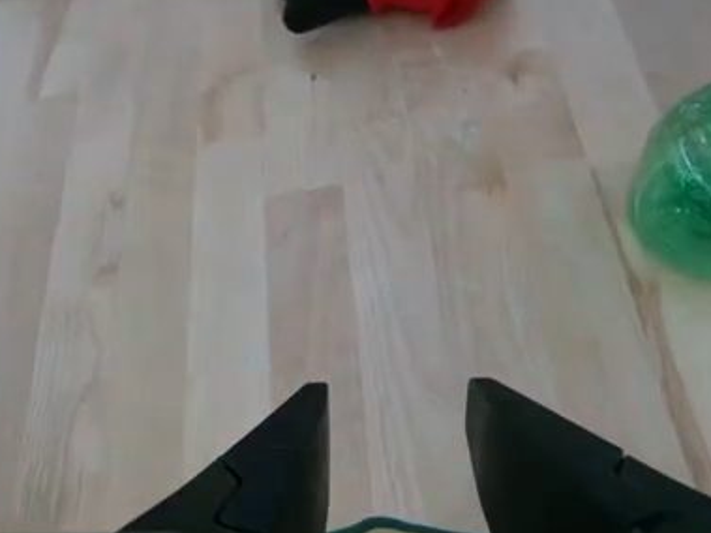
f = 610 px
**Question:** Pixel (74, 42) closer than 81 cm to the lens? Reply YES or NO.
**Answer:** YES

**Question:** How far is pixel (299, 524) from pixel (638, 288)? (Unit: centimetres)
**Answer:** Roughly 27.6 cm.

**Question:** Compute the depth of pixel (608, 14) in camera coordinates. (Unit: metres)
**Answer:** The camera is 0.397 m from pixel (608, 14).

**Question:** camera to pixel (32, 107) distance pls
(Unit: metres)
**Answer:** Estimated at 0.444 m.

